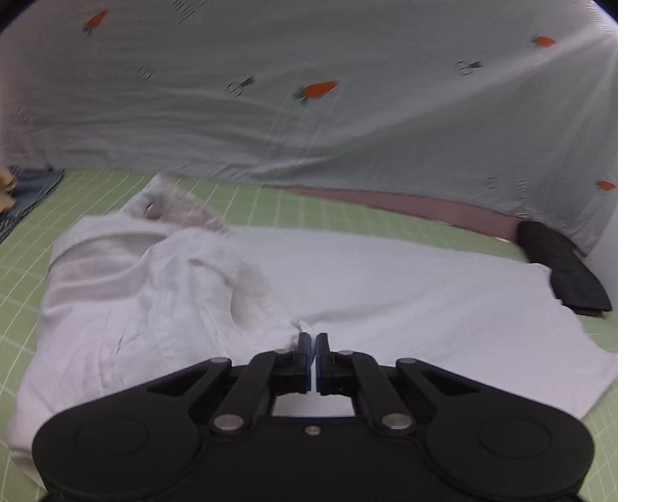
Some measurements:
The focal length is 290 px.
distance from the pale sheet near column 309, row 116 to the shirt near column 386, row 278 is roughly 32.0 cm
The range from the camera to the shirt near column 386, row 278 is 33.0 cm.
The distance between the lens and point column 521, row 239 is 58.9 cm.
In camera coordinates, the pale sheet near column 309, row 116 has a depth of 45.7 cm.
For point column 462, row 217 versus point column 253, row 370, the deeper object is point column 462, row 217.
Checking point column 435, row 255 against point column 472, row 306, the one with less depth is point column 472, row 306.
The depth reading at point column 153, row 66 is 37.8 cm.
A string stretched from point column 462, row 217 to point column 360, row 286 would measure 42.1 cm.
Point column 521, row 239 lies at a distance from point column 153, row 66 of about 90.5 cm.
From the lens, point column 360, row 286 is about 30.9 cm away.
